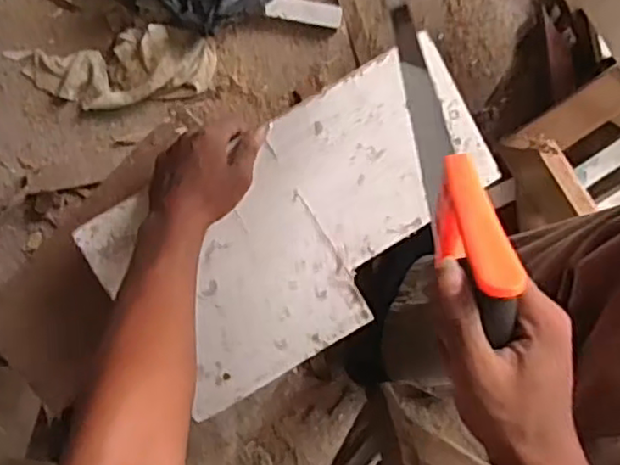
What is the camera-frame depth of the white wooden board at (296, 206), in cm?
63.4
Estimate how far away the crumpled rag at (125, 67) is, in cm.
91.0
